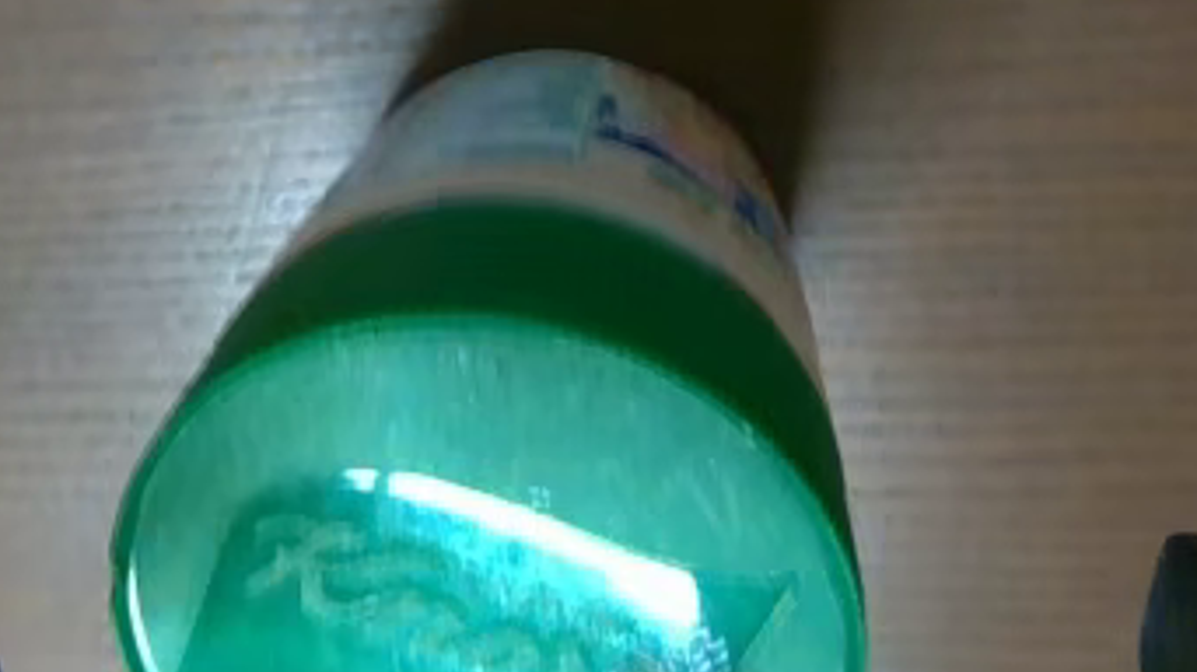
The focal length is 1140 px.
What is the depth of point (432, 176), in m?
0.112
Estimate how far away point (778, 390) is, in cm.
9.6
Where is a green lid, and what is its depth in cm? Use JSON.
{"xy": [491, 593], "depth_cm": 9.5}
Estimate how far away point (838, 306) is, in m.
0.171
